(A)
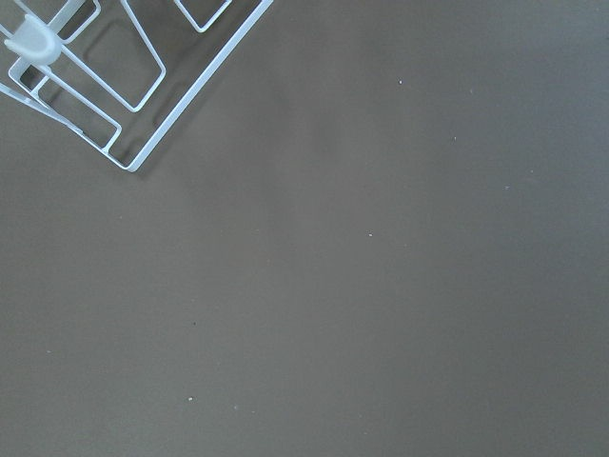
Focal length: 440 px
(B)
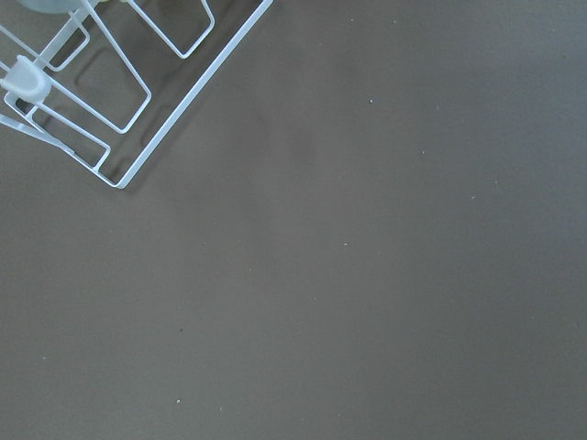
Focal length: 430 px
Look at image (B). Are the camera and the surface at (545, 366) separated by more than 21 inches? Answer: No
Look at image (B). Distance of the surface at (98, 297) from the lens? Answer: 15.0 inches
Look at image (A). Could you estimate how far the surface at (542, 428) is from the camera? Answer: 14.4 inches
